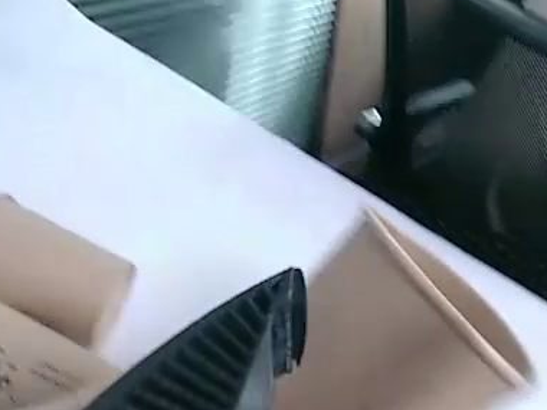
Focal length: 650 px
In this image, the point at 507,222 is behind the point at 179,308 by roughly 0.276 m.
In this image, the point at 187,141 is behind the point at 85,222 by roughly 0.089 m.
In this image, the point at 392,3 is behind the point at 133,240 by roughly 0.200 m.
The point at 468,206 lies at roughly 0.734 m from the camera.
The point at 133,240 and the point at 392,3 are 0.380 m apart.
